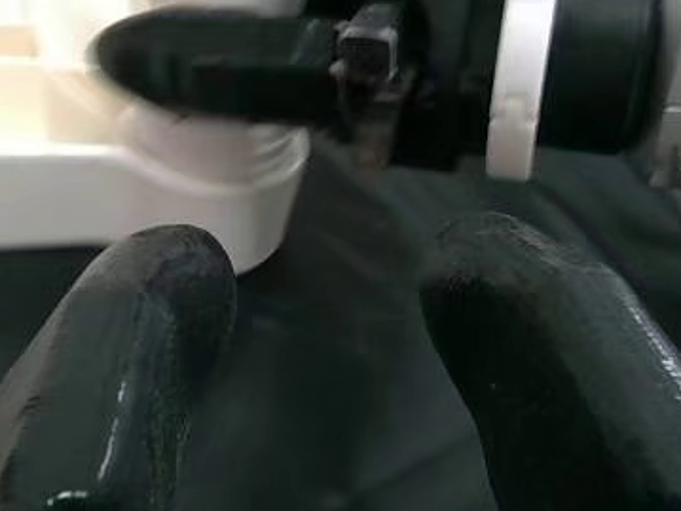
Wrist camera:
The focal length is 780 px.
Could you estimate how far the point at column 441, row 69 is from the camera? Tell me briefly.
Depth: 0.162 m.
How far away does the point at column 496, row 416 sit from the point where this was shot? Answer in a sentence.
I'd estimate 0.083 m.
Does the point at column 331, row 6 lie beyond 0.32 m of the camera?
No
